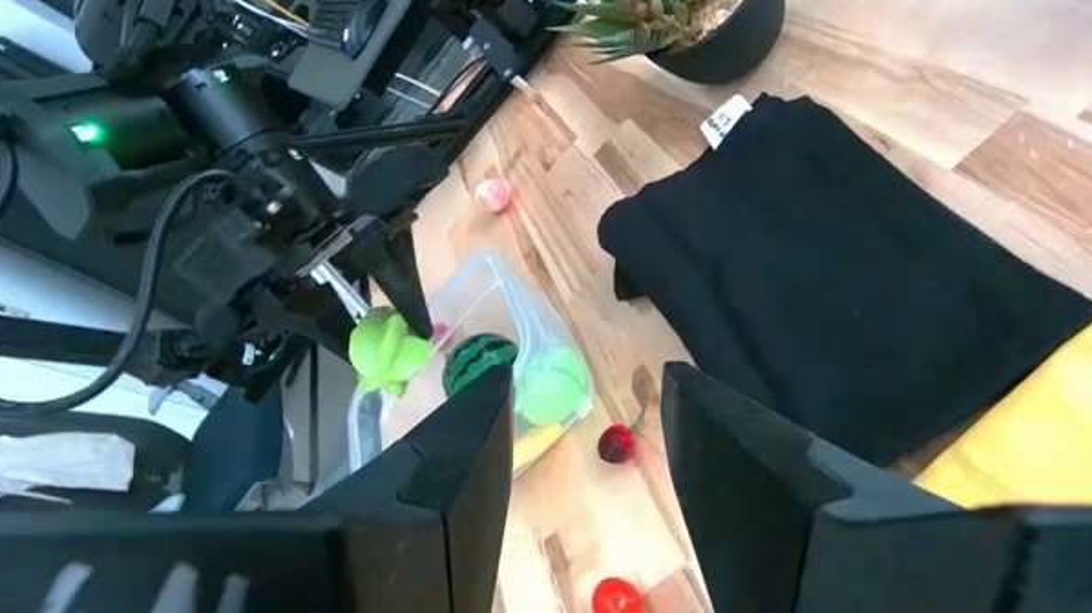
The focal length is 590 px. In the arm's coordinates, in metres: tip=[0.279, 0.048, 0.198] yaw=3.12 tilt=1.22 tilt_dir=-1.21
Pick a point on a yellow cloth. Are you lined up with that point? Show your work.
Yellow cloth: at (1029, 457)
Where the gripper would land, going straight down: (953, 577)
Error right in the picture ~ 0.039 m
Error up in the picture ~ 0.034 m
Picture right, in the arm's axes = (cos(yaw), sin(yaw)) = (cos(3.12), sin(3.12)) = (-1.000, 0.022)
Picture up, in the arm's axes = (-sin(yaw), cos(yaw)) = (-0.022, -1.000)
Move = error right * picture right + error up * picture up = 0.039 * (-1.000, 0.022) + 0.034 * (-0.022, -1.000) = (-0.040, -0.033) m
Target = tip + move = (0.279, 0.048) + (-0.040, -0.033) = (0.239, 0.015) m
Distance to move = sqrt((-0.040)**2 + (-0.033)**2) = 0.052 m
Lined up (within 0.02 m)? 0.052 >= 0.02, so no
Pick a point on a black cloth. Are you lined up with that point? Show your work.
Black cloth: at (846, 303)
Where the gripper would land, going straight down: (953, 577)
Error right in the picture ~ 0.003 m
Error up in the picture ~ 0.121 m
Picture right, in the arm's axes = (cos(yaw), sin(yaw)) = (cos(3.12), sin(3.12)) = (-1.000, 0.022)
Picture up, in the arm's axes = (-sin(yaw), cos(yaw)) = (-0.022, -1.000)
Move = error right * picture right + error up * picture up = 0.003 * (-1.000, 0.022) + 0.121 * (-0.022, -1.000) = (-0.006, -0.121) m
Target = tip + move = (0.279, 0.048) + (-0.006, -0.121) = (0.273, -0.073) m
Distance to move = sqrt((-0.006)**2 + (-0.121)**2) = 0.121 m
Lined up (within 0.02 m)? 0.121 >= 0.02, so no
